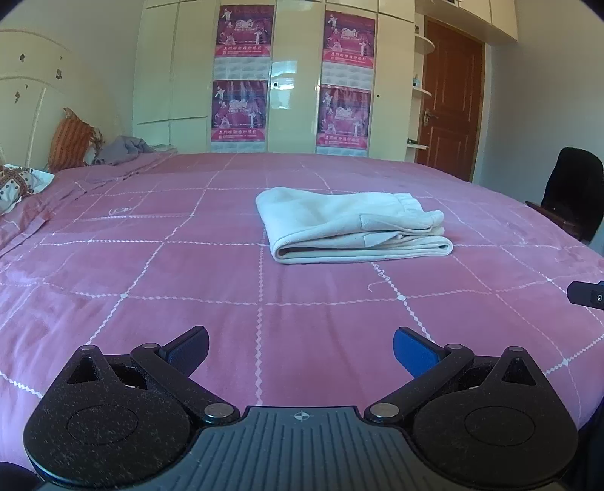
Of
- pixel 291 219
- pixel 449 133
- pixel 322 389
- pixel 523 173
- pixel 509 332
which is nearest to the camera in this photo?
pixel 322 389

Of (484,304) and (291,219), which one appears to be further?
(291,219)

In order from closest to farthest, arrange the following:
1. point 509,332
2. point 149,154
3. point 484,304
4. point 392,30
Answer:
point 509,332 → point 484,304 → point 149,154 → point 392,30

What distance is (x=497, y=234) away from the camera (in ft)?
1.86

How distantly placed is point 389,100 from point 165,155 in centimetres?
165.0

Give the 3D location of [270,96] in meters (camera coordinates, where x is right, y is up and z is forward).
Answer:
(-0.231, 1.154, 1.735)

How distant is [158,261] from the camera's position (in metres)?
0.36

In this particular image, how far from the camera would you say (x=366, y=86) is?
178.3 centimetres

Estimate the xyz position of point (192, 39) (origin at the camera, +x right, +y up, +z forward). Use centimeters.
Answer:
(-77.6, 155.2, 141.2)

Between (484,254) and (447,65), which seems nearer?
(484,254)

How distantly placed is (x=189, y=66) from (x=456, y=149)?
270.7cm

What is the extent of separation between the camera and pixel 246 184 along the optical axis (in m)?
0.74

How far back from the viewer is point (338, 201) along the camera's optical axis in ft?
1.71

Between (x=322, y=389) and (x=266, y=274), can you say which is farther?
(x=266, y=274)

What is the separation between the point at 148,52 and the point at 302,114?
1277mm

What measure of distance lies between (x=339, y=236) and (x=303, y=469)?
36.0 cm

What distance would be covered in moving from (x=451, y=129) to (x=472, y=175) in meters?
0.63

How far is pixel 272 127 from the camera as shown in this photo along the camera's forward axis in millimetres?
1849

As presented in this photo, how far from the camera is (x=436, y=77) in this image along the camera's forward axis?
7.121ft

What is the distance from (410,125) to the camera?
2.34 m

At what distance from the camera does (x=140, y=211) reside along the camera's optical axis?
0.55 m

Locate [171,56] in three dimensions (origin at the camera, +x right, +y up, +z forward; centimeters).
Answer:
(-92.9, 144.8, 144.1)

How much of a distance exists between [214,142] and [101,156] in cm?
97.4
